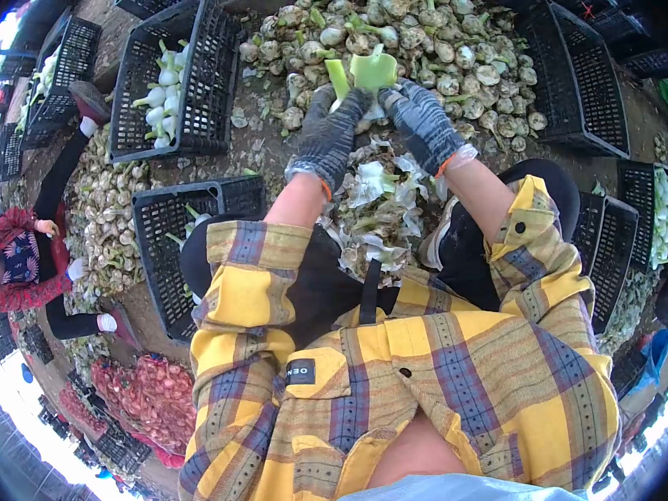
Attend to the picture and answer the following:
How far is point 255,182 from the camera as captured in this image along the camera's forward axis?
60.4 centimetres

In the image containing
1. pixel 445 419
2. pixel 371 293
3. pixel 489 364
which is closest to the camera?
pixel 445 419

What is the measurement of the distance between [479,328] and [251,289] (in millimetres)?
236

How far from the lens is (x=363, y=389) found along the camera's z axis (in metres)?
0.217

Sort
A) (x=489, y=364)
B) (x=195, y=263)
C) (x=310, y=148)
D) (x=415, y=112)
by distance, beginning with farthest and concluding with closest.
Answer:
(x=195, y=263)
(x=310, y=148)
(x=415, y=112)
(x=489, y=364)

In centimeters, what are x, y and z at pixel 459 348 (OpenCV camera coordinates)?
(12.6, 9.8, 22.2)

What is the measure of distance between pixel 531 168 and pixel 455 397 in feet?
1.062

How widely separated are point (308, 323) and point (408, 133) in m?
0.310

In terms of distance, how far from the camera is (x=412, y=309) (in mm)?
351

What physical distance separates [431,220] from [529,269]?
17.90 inches

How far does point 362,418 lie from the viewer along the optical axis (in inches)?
7.48

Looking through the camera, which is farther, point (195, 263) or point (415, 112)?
point (195, 263)

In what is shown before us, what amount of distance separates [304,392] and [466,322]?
0.588 feet

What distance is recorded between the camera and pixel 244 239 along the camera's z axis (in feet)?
0.858

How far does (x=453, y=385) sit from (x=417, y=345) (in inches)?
2.46

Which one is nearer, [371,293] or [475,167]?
[475,167]

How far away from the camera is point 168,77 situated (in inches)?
19.73

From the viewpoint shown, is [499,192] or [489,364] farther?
[499,192]

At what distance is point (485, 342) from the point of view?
204 millimetres

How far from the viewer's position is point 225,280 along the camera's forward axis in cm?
23.4

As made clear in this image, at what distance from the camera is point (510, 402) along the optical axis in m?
0.141

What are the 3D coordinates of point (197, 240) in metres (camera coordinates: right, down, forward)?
(-0.168, -0.012, 0.283)

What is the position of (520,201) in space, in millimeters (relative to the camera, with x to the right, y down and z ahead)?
(197, -51, 214)
